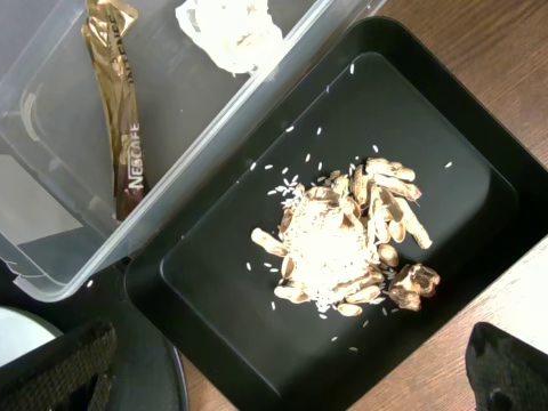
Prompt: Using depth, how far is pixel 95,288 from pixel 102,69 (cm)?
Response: Around 18.0 cm

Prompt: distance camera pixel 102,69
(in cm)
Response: Around 28.2 cm

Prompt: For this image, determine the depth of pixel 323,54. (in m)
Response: Around 0.273 m

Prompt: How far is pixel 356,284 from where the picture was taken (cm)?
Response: Around 28.6 cm

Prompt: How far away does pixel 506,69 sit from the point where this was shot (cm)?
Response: Around 26.3 cm

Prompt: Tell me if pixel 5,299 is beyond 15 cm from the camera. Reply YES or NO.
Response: YES

